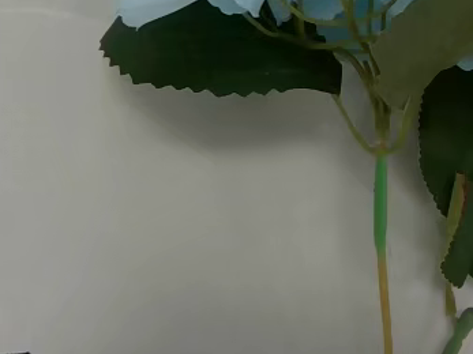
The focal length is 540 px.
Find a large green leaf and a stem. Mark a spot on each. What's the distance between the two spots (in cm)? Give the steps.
Large green leaf: at (199, 45), depth ≈ 16.3 cm
Stem: at (380, 164), depth ≈ 22.5 cm
Offset across the image ≈ 7.9 cm
Depth offset = 22.5 − 16.3 = 6.2 cm
Distance = √(offset across the image² + depth offset²) = √(7.9² + 6.2²) = 10.0 cm
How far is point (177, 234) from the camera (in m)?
0.206
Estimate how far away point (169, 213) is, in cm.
20.5
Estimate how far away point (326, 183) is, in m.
0.221
